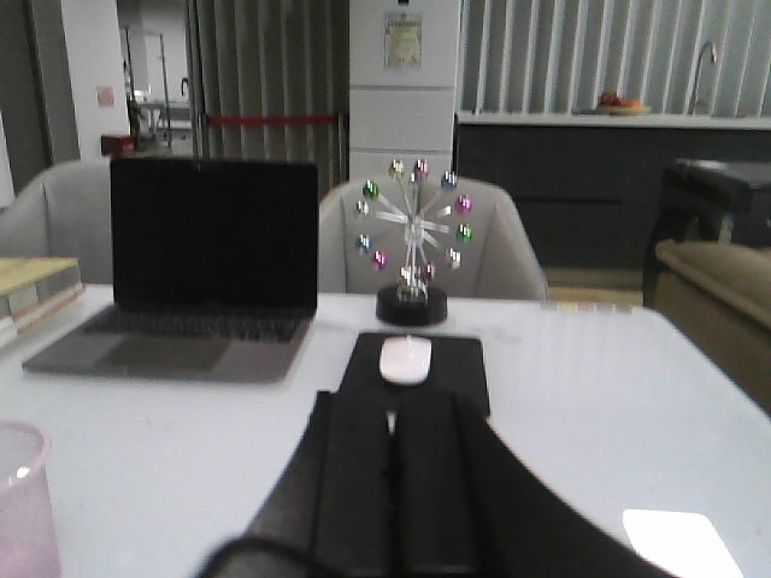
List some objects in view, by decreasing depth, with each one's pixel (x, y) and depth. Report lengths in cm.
1. brown sofa: [718, 294], 139.7 cm
2. gray chair: [64, 211], 122.1 cm
3. gray chair: [499, 260], 101.2 cm
4. laptop: [216, 261], 85.5 cm
5. book: [31, 289], 77.2 cm
6. black mouse pad: [457, 365], 71.0 cm
7. white computer mouse: [405, 359], 66.9 cm

